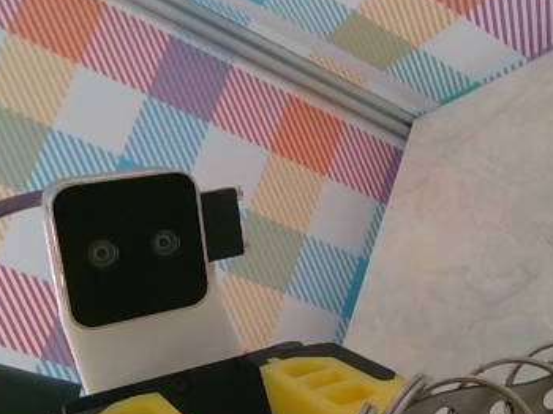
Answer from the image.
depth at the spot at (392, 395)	13.8 centimeters.
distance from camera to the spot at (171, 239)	18.5 centimeters.
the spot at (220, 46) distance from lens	83.9 centimeters.
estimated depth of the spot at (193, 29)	82.5 centimeters.
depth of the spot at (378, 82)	84.5 centimeters.
